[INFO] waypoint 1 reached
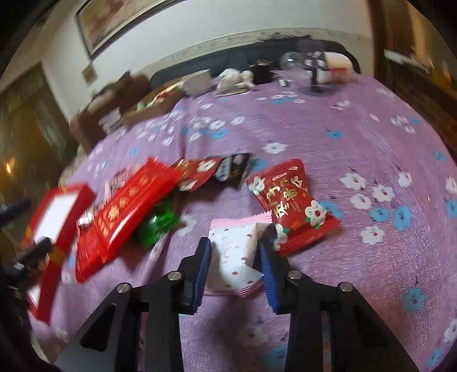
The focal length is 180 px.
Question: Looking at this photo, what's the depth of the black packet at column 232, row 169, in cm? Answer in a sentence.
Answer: Relative to the camera, the black packet at column 232, row 169 sits at a depth of 17.4cm.

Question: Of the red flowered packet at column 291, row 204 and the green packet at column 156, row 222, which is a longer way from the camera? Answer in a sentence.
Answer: Out of the red flowered packet at column 291, row 204 and the green packet at column 156, row 222, the one further from the camera is the green packet.

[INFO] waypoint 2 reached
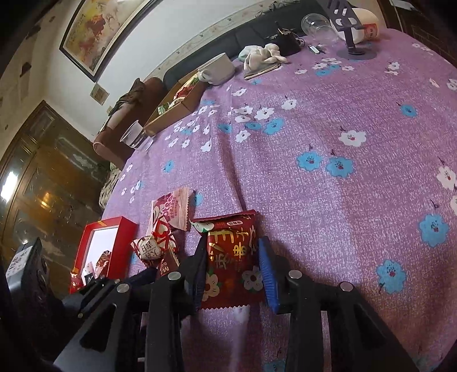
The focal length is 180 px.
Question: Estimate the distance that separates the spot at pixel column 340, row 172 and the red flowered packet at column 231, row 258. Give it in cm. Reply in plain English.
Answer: Straight-line distance, the spot at pixel column 340, row 172 to the red flowered packet at column 231, row 258: 10.4cm.

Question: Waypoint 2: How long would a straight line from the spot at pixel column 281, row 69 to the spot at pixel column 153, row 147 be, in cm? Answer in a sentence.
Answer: The actual distance between the spot at pixel column 281, row 69 and the spot at pixel column 153, row 147 is close to 33.0cm.

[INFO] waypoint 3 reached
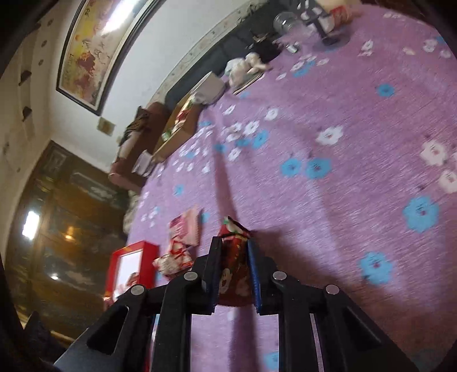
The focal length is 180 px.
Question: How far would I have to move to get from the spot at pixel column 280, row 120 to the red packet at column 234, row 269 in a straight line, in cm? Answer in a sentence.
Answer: distance from the spot at pixel column 280, row 120 to the red packet at column 234, row 269 is roughly 17.5cm

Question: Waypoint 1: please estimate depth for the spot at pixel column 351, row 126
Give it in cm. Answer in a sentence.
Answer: The z-distance from the camera to the spot at pixel column 351, row 126 is 19.7cm.

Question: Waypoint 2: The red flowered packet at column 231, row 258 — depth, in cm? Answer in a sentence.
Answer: The z-distance from the camera to the red flowered packet at column 231, row 258 is 10.6cm.

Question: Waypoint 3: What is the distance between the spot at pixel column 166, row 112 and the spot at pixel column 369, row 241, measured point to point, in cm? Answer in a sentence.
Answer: The 3D distance between the spot at pixel column 166, row 112 and the spot at pixel column 369, row 241 comes to 191.0cm.

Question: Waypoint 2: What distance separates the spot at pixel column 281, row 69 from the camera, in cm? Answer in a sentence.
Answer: Measured from the camera, the spot at pixel column 281, row 69 is 25.9cm away.

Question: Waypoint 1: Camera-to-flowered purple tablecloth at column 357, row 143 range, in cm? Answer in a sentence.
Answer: Seen from the camera, the flowered purple tablecloth at column 357, row 143 lies at a depth of 17.3cm.

